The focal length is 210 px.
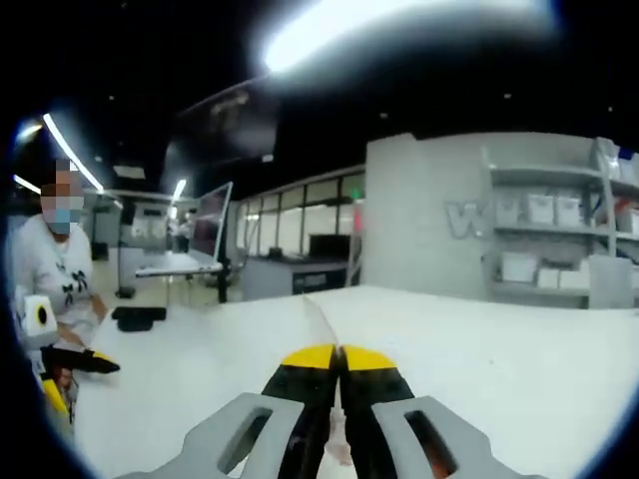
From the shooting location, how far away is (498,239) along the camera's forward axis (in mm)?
1709

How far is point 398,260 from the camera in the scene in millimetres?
2548

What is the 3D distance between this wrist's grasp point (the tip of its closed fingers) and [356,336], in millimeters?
382

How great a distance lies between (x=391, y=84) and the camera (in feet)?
6.30

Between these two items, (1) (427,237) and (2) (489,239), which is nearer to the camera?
(2) (489,239)

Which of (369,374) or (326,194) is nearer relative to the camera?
(369,374)

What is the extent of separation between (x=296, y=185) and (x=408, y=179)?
2.99 metres

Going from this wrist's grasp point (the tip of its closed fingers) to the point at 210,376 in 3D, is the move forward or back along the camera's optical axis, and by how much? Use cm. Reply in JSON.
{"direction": "forward", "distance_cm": 11.6}

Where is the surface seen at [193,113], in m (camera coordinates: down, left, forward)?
(-0.563, 0.577, 0.612)

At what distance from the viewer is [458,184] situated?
2.05 meters

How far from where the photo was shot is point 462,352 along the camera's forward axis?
35.2 centimetres

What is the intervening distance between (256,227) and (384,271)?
4097 millimetres

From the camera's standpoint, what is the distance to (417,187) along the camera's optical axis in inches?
95.07

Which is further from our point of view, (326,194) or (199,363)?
(326,194)

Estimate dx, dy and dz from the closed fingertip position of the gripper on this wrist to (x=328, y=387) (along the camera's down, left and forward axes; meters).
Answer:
(0.006, 0.012, -0.050)

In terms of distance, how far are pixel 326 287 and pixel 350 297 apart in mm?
1754

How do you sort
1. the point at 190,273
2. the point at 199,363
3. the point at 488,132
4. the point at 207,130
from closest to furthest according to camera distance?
the point at 199,363 → the point at 190,273 → the point at 207,130 → the point at 488,132

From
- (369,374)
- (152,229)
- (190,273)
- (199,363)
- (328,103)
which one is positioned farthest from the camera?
(152,229)

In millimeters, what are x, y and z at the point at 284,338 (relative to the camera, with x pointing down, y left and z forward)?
(204, 104, 434)

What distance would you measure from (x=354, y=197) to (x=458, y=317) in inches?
129.69

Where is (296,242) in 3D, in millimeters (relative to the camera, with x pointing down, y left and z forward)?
(-99, 775, 4679)

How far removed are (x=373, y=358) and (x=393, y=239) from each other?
8.658 feet

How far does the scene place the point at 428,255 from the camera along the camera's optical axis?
2.28 metres

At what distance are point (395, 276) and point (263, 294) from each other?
5.388ft

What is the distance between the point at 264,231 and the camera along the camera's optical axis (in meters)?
5.42

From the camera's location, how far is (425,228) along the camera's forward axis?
2.33 m

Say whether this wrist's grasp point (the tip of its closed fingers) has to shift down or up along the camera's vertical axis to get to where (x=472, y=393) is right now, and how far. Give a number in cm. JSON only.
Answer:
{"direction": "down", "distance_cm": 17.1}
